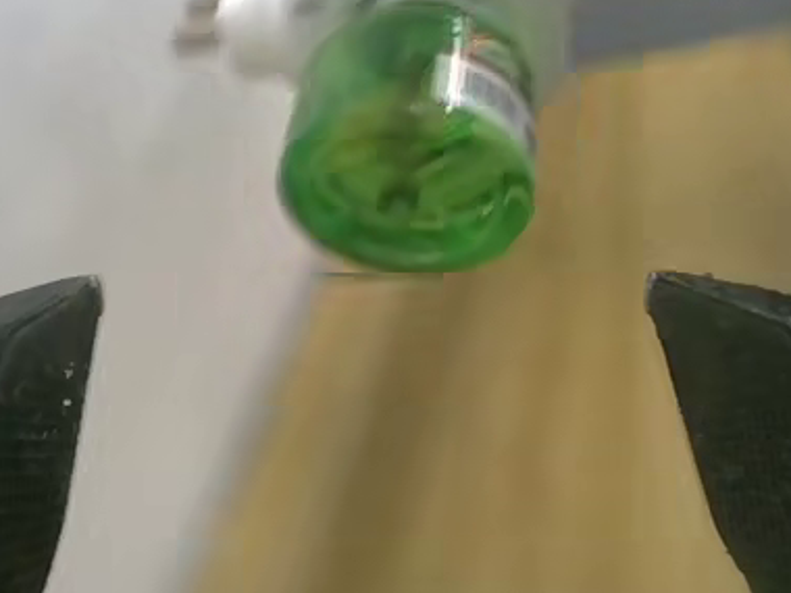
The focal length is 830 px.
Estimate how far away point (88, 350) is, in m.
0.10
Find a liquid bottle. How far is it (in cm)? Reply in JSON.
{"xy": [406, 152], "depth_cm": 13.2}
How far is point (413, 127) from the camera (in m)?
0.13
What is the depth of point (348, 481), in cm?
36.3
